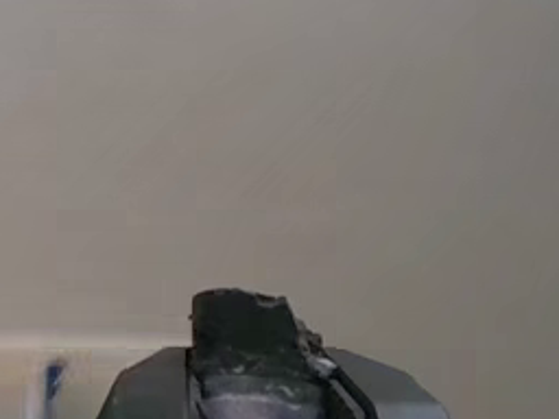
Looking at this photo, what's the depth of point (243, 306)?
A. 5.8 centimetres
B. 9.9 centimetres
B
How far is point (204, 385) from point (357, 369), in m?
0.015 metres
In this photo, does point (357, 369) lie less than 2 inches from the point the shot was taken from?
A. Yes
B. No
B
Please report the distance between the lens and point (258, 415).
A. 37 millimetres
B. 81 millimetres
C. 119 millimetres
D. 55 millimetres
B
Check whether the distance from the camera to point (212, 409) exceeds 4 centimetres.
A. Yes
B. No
A
